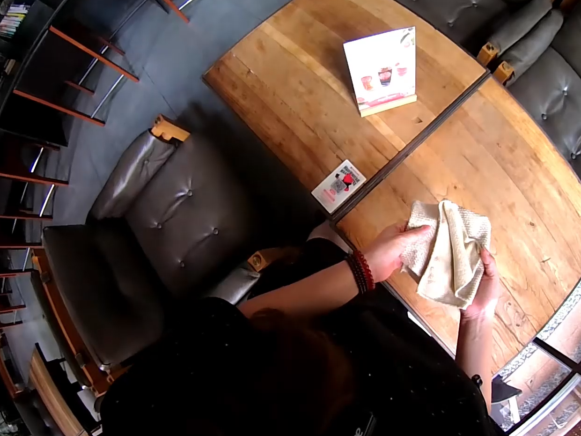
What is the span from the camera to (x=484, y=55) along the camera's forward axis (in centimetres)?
65.3

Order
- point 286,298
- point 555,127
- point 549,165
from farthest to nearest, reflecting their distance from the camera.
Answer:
point 555,127, point 549,165, point 286,298

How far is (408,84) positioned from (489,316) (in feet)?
1.75

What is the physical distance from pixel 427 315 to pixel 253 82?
77.2cm

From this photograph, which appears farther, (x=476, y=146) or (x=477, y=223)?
(x=476, y=146)

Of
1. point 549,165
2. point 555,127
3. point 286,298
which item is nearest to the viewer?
point 286,298

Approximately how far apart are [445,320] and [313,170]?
0.49 metres

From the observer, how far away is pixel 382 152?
0.66 meters

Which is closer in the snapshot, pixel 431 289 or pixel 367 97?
pixel 431 289

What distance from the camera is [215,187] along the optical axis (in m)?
1.07

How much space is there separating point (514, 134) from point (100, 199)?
1.47m

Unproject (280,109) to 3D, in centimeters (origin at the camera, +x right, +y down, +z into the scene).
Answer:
(-3.0, -28.8, 73.0)

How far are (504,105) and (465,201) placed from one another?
308 millimetres

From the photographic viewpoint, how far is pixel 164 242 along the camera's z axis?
1075 millimetres

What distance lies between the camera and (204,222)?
1056 mm

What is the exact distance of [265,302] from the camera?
1.251ft

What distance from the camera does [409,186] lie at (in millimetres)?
633

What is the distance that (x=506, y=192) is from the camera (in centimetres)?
56.7

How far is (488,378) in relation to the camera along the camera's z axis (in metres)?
0.32

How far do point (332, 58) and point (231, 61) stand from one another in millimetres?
314

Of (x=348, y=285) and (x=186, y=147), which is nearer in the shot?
(x=348, y=285)

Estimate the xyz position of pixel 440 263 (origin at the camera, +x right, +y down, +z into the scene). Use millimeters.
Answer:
(226, 70, 393)

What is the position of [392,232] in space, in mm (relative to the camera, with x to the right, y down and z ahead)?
(154, 21, 418)
